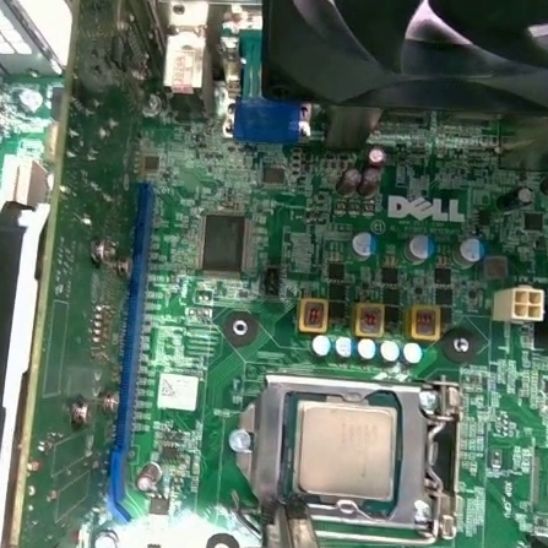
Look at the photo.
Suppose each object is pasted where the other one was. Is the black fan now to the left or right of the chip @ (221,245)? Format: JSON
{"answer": "left"}
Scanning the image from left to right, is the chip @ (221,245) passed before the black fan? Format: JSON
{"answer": "yes"}
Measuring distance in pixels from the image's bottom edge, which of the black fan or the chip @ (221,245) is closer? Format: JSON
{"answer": "the chip"}
